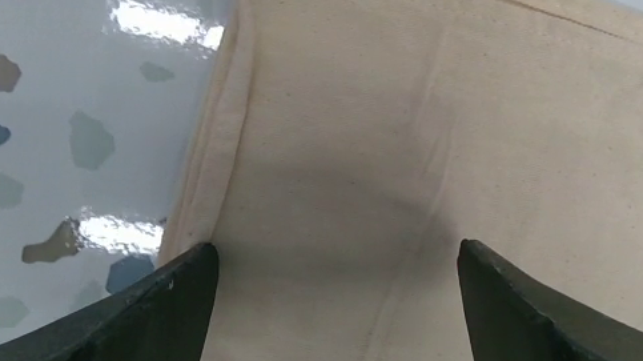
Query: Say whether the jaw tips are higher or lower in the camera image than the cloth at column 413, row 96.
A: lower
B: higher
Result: A
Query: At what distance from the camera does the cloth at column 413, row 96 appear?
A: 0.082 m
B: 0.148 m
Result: B
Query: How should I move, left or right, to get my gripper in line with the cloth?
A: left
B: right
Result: B
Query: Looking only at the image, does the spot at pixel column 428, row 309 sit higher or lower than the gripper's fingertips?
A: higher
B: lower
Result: B
